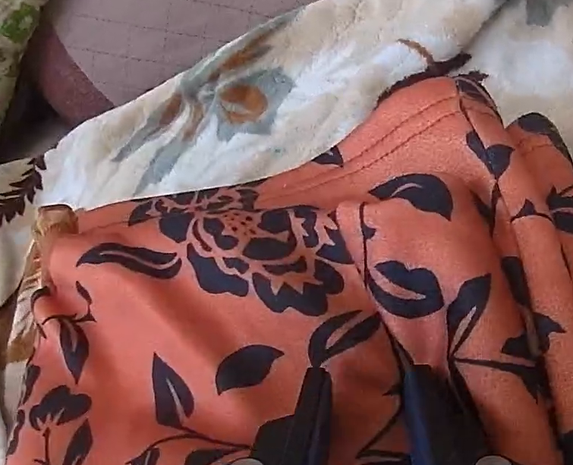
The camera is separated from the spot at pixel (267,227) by 6.1 inches.
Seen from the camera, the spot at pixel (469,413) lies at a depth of 3.6 inches.
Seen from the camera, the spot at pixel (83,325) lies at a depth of 7.4 inches.
